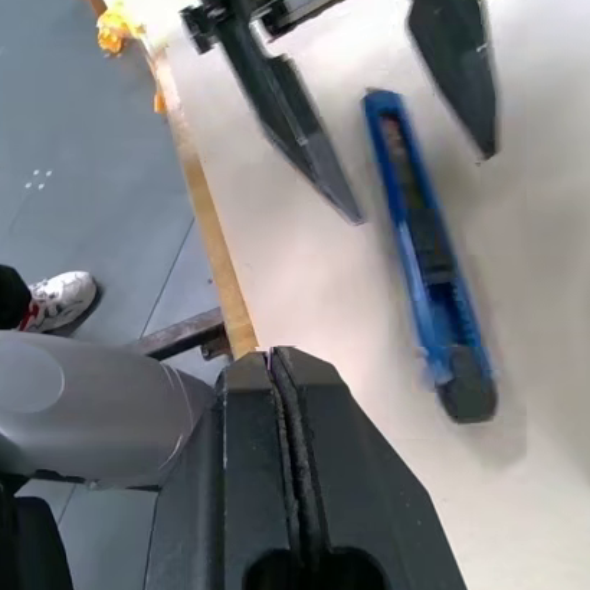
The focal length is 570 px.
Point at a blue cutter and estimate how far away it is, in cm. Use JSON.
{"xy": [446, 324], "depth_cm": 14.7}
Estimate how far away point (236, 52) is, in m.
0.176
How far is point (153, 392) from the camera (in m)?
0.386
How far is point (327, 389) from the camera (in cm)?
7.6
